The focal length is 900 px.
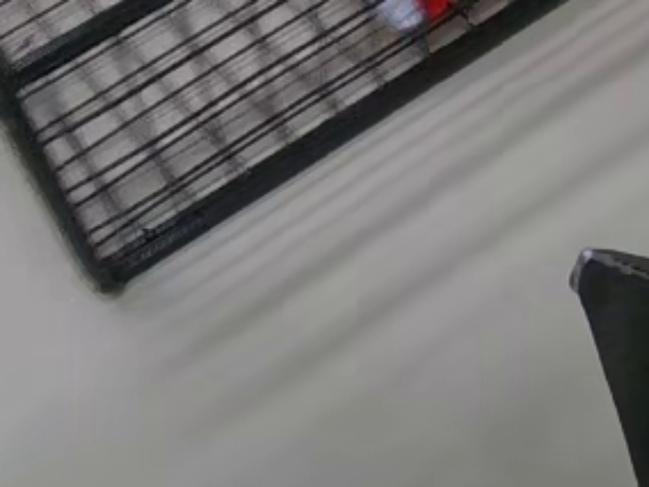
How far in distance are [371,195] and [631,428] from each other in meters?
0.093

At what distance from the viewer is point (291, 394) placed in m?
0.162

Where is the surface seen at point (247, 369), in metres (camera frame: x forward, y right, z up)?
(0.167, -0.014, -0.023)

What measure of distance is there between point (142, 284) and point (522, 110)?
86mm

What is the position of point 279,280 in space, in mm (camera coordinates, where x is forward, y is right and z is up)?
(177, -9, -7)

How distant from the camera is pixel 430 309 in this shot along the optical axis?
0.552 feet

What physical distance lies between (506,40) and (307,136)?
50 mm

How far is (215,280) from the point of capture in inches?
7.04

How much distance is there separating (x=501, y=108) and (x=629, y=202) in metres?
0.033

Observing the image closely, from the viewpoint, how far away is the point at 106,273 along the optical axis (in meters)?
0.174

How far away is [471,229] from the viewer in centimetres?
17.7

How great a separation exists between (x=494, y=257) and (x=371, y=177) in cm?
3.1

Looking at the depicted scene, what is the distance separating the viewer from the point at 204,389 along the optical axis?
0.165 m

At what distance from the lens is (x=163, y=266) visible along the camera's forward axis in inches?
7.16

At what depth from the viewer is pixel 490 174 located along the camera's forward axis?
0.602ft

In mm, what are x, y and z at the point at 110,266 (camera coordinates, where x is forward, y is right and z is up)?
(176, -42, -5)

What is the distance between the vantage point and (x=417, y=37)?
7.96 inches

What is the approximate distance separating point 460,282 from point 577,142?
0.039 metres
